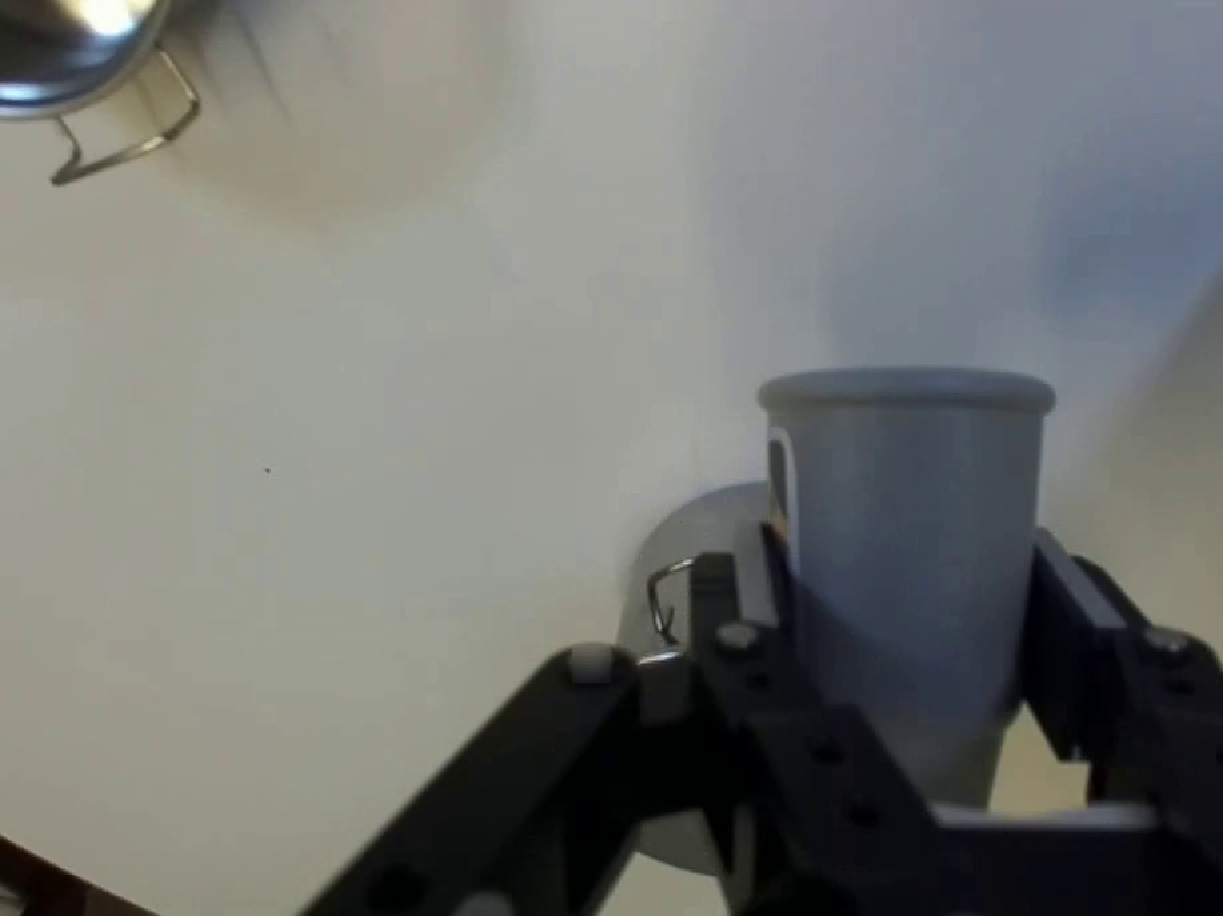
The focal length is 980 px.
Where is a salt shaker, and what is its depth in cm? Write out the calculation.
Location: (911, 482)
Opposite edges: (790, 563), (1026, 594)
Size in pixels = √((1026 − 790)² + (594 − 563)²) = 238 px
Actual size ≈ 3.7 cm
Depth = focal length × actual size ÷ size in pixels = 980 × 3.7 ÷ 238 = 15.2 cm
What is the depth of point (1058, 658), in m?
0.144
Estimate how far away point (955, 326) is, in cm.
23.8
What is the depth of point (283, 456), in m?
0.283
